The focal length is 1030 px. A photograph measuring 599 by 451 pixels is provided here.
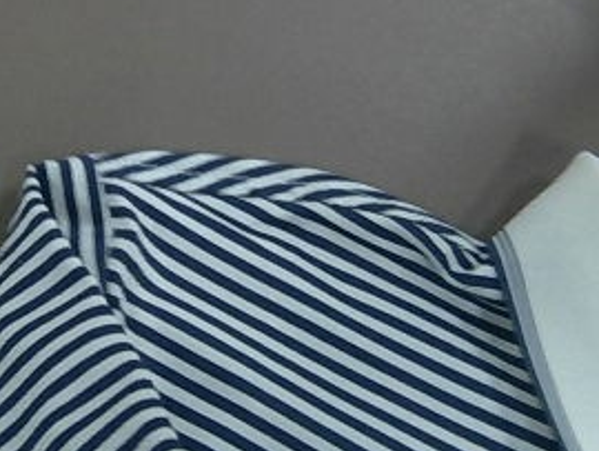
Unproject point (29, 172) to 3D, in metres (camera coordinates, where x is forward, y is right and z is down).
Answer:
(0.262, -0.070, -0.014)

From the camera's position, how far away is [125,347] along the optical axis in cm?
23.6

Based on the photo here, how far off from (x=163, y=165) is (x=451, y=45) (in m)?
0.104

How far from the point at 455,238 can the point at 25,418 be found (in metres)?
0.126

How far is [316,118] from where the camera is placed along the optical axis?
301mm

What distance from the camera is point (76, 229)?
0.257m

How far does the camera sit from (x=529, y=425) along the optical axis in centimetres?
28.8

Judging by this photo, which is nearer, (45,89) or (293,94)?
(45,89)

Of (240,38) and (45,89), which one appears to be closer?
(45,89)

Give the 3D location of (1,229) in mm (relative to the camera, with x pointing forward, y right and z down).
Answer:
(258, -76, 1)

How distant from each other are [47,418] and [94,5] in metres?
0.122

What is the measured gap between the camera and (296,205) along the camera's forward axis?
283mm

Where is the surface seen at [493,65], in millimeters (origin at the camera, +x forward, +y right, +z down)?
(327, 59, -49)

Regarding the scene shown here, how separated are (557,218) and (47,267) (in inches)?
5.54

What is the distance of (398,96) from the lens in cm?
31.3

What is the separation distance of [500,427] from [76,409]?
0.382 ft

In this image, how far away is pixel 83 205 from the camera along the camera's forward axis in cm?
25.9

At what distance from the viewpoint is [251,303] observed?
272mm

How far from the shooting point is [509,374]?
29.2 centimetres

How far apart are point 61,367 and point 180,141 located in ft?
0.257
